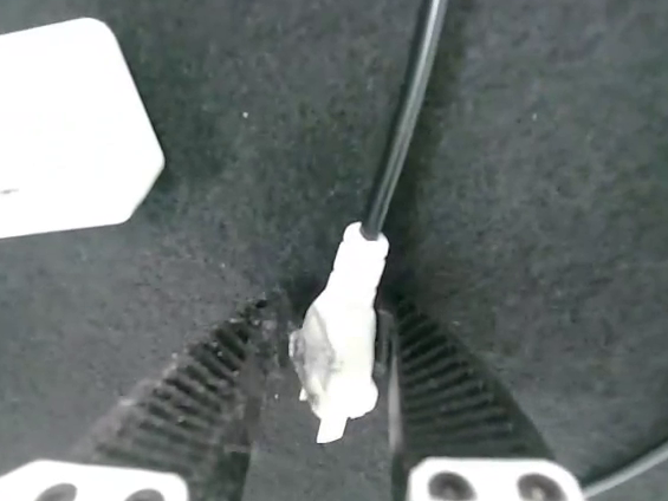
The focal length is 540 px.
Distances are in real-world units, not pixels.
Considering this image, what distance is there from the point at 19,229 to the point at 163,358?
5.5 centimetres

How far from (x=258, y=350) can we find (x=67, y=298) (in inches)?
2.05

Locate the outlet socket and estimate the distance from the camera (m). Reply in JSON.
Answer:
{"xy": [36, 138], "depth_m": 0.081}

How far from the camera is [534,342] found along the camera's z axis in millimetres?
123

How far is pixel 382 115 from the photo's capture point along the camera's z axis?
0.310ft

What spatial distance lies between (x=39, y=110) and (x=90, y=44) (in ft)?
0.04

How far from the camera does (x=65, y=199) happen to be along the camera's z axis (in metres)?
0.09

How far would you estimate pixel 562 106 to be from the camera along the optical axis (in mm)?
91

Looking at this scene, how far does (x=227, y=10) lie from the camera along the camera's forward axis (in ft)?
0.28

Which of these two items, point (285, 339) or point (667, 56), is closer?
point (667, 56)

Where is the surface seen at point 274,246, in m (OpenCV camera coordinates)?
(-0.012, -0.001, 0.113)

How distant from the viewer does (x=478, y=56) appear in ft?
0.29

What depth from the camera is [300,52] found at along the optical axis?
0.09 metres

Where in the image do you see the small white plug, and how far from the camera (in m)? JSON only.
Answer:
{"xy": [337, 339], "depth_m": 0.110}

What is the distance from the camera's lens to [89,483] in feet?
0.25

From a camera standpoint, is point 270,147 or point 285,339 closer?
point 270,147

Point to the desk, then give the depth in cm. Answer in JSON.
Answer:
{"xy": [544, 138], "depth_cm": 9.5}

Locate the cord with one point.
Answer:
[408,116]

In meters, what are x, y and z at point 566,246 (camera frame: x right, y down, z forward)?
(0.046, -0.001, 0.108)

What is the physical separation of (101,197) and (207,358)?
36mm
